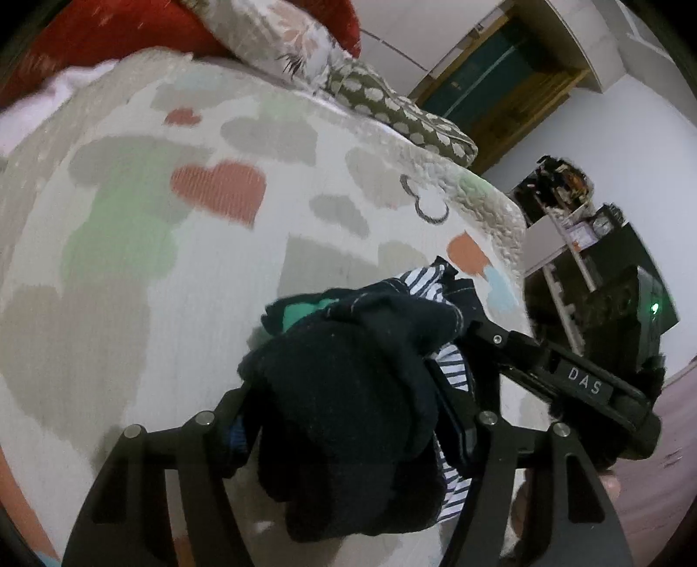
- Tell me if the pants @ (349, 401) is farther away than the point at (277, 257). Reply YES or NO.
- NO
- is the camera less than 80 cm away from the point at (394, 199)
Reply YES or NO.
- YES
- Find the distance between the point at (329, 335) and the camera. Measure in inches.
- 4.0 in
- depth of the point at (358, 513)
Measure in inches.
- 2.6 in
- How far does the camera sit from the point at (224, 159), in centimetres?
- 22.3 cm
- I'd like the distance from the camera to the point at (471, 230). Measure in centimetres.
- 45.1 cm
